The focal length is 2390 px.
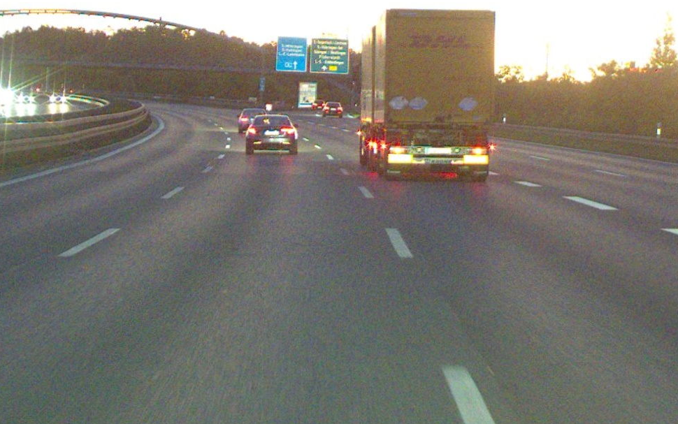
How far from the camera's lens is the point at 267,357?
15.2 meters

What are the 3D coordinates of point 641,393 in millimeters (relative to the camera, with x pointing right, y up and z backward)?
(1683, -1005, -13353)

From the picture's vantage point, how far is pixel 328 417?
40.5ft

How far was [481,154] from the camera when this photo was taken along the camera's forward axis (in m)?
54.4

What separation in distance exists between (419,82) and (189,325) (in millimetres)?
36826

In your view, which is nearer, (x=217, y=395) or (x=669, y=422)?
(x=669, y=422)

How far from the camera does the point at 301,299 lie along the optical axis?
66.2 ft

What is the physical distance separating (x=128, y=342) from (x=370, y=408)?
3.96 metres

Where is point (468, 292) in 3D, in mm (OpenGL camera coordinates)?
(1130, -695, -20943)

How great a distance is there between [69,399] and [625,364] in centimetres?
375

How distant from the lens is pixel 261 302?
771 inches

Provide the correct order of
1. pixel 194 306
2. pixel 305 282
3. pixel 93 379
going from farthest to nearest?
pixel 305 282
pixel 194 306
pixel 93 379

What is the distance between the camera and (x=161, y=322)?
17.8 meters

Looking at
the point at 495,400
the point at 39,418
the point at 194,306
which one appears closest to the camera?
the point at 39,418

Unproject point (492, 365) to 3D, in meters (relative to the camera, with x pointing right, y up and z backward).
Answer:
(0.95, -0.94, -14.79)

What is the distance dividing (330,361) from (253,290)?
6042 mm

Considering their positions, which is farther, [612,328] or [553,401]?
[612,328]

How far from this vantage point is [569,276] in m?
23.0

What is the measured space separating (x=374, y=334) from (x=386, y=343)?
0.55 meters

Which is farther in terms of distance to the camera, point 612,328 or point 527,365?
point 612,328

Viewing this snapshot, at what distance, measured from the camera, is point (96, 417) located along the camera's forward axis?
1233 centimetres

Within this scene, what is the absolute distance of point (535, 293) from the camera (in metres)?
20.9

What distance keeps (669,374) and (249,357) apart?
106 inches
